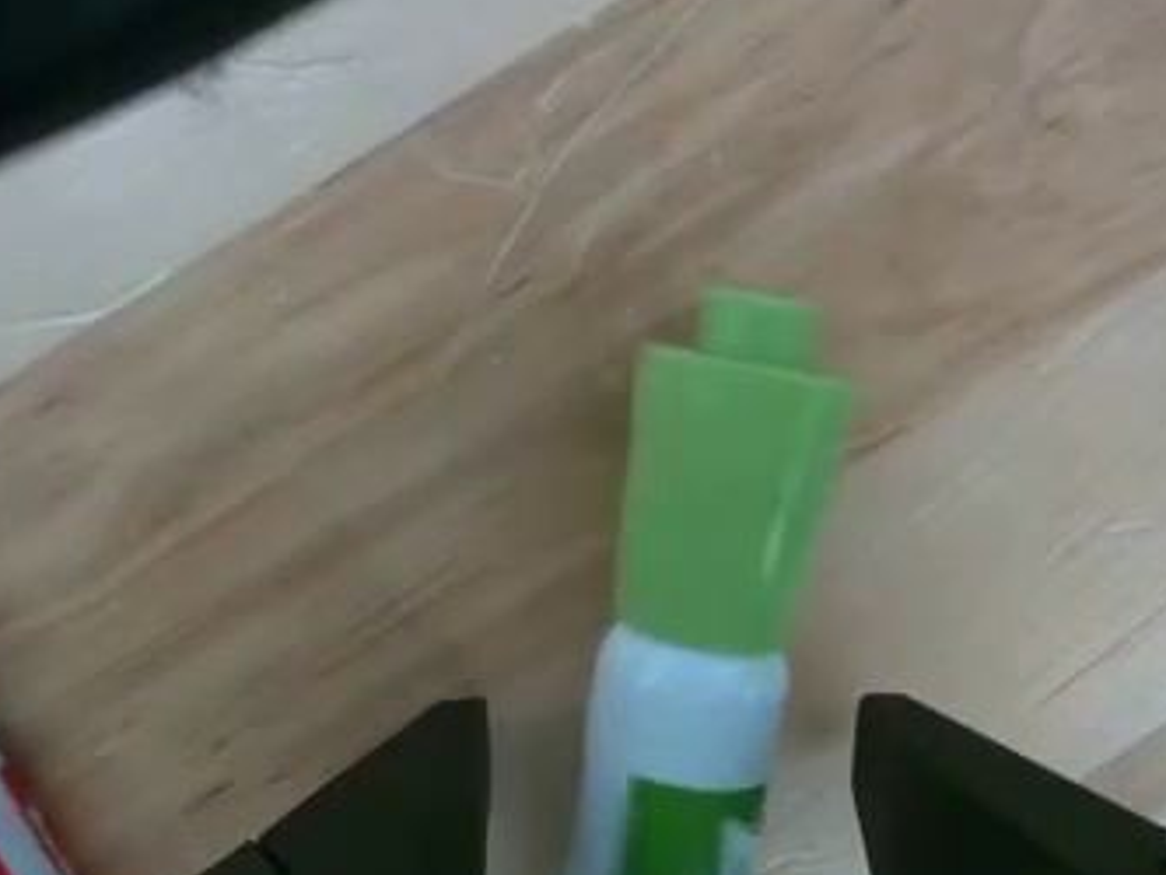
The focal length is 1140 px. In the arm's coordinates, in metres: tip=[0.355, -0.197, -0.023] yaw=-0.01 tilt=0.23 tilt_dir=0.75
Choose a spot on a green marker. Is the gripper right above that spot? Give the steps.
Green marker: at (684, 740)
Spot straight below the gripper: (683, 754)
Error right in the picture ≈ -0.006 m
Error up in the picture ≈ 0.010 m
Picture right, in the arm's axes = (cos(yaw), sin(yaw)) = (cos(-0.01), sin(-0.01)) = (1.000, -0.010)
Picture up, in the arm's axes = (-sin(yaw), cos(yaw)) = (0.010, 1.000)
Move = error right * picture right + error up * picture up = -0.006 * (1.000, -0.010) + 0.010 * (0.010, 1.000) = (-0.006, 0.010) m
Goal = tip + move = (0.355, -0.197) + (-0.006, 0.010) = (0.349, -0.187) m
Distance to move = sqrt((-0.006)^2 + 0.010^2) = 0.012 m
Lined up (within 0.02 m)? 0.012 < 0.02, so yes
